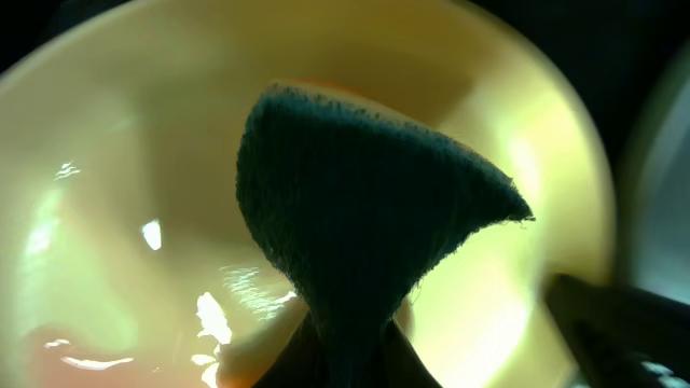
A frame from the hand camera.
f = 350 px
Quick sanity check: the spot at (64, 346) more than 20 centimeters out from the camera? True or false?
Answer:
false
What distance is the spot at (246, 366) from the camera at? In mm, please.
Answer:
114 millimeters
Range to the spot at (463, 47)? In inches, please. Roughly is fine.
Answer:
4 inches
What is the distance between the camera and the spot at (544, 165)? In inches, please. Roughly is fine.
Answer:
5 inches
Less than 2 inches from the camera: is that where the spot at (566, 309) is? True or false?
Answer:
false
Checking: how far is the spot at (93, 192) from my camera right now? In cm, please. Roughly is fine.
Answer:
9 centimeters
